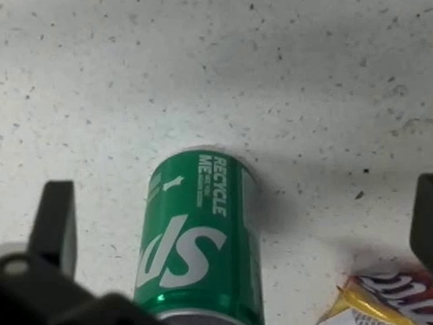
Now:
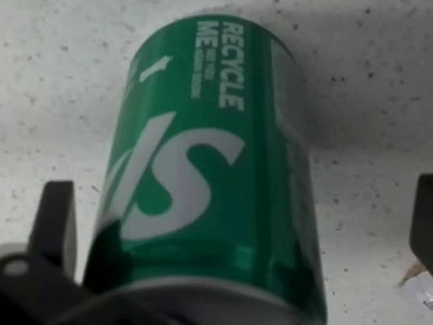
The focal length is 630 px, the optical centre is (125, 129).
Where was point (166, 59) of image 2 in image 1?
[181, 178]
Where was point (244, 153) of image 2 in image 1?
[226, 242]
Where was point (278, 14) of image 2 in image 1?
[246, 152]
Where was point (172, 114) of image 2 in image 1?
[185, 216]
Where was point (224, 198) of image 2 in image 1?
[215, 268]
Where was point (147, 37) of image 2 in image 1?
[166, 158]
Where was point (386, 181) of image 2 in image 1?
[307, 256]
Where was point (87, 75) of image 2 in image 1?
[121, 175]
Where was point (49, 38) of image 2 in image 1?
[101, 151]
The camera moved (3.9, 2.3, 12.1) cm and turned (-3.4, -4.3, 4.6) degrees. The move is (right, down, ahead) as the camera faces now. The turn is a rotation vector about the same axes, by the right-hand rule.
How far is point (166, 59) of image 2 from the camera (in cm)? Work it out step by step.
Same point in image 1: (181, 178)
Lens distortion: small
With the camera's turn undone = (181, 178) rotated by (3.4, 4.3, -4.6) degrees = (231, 134)
Shift in y = 134 - 59 = 75 px
Pixels from centre = 134 - 129 = 5 px
Depth = (focal length × move down - pixels from centre × move ahead) / shift = (630 × 2.3 - 5 × 12.1) / 75 = (1449 - 60.5) / 75 = 1388.5 / 75 = 18.5 cm
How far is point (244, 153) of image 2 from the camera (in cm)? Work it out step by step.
Same point in image 1: (226, 242)
Lens distortion: small
With the camera's turn undone = (226, 242) rotated by (3.4, 4.3, -4.6) degrees = (281, 195)
Shift in y = 195 - 153 = 42 px
Pixels from centre = 195 - 129 = 66 px
Depth = (focal length × move down - pixels from centre × move ahead) / shift = (630 × 2.3 - 66 × 12.1) / 42 = (1449 - 798.6) / 42 = 650.4 / 42 = 15.5 cm
